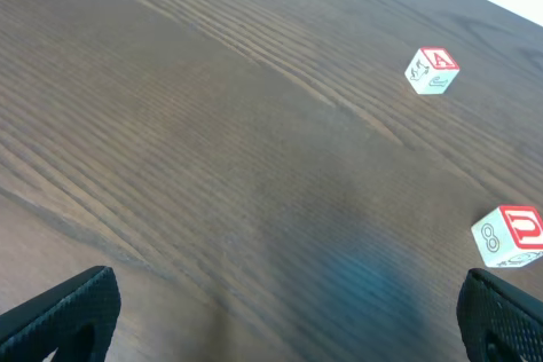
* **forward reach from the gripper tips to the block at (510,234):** 12 centimeters.
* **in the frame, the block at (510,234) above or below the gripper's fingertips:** Above.
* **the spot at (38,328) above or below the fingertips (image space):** Below.
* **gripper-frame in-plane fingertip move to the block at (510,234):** 14 centimeters to the right; 7 centimeters down.
